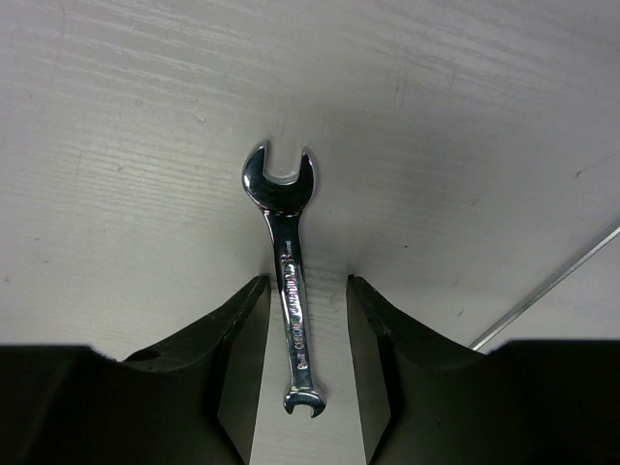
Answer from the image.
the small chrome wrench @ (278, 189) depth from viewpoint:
128 mm.
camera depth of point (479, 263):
145 mm.
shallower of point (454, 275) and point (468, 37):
Point (468, 37).
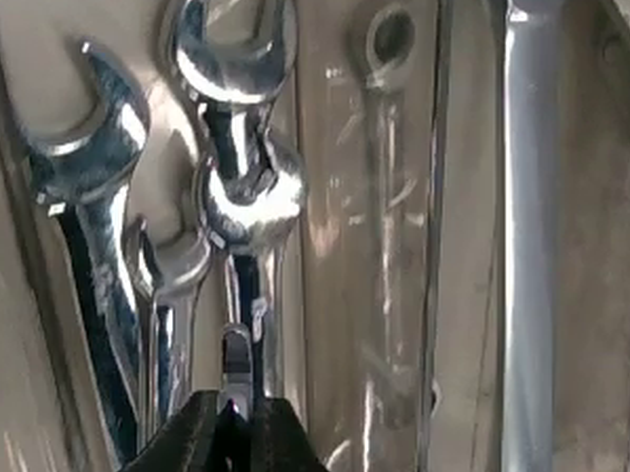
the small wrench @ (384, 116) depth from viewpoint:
219 mm.
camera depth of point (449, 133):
229 mm.
